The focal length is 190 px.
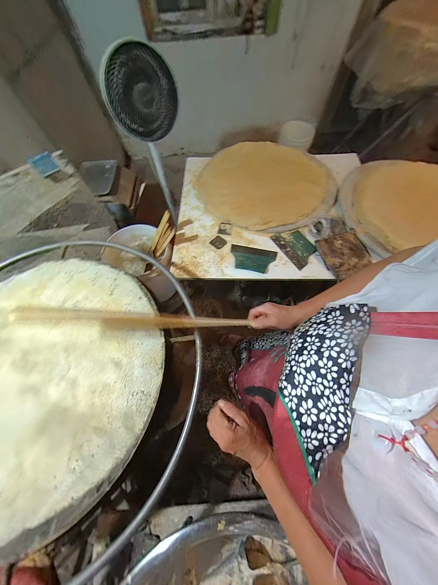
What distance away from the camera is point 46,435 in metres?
0.403

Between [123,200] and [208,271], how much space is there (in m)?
0.836

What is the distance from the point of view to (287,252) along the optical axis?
803 mm

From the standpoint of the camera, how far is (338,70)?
122.1 centimetres

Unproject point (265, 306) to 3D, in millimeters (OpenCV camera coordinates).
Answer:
(115, 34, 466)

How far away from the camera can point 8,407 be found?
0.427 metres

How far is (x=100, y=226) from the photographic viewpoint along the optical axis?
36.25 inches

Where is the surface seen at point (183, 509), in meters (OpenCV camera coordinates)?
(-0.096, 0.583, 0.513)

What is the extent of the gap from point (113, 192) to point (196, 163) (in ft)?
1.698

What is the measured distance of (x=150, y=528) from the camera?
0.500 m

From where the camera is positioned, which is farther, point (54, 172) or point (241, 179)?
point (241, 179)

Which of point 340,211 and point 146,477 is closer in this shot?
point 340,211

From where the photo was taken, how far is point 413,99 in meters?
1.304

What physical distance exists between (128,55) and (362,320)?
3.914ft

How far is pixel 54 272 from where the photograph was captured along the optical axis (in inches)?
23.42

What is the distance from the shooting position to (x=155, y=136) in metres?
0.891

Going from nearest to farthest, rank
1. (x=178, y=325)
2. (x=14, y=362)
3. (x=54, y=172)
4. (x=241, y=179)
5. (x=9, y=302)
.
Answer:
(x=178, y=325) → (x=14, y=362) → (x=9, y=302) → (x=54, y=172) → (x=241, y=179)

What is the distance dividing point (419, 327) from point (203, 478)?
4.172 feet

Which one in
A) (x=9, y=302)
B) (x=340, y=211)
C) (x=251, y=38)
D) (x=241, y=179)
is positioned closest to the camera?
(x=9, y=302)

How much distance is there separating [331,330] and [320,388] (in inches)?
2.67

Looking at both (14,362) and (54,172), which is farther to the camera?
(54,172)

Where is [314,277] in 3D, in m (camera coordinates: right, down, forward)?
(0.375, -0.057, 0.748)

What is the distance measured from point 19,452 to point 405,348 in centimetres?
67.7
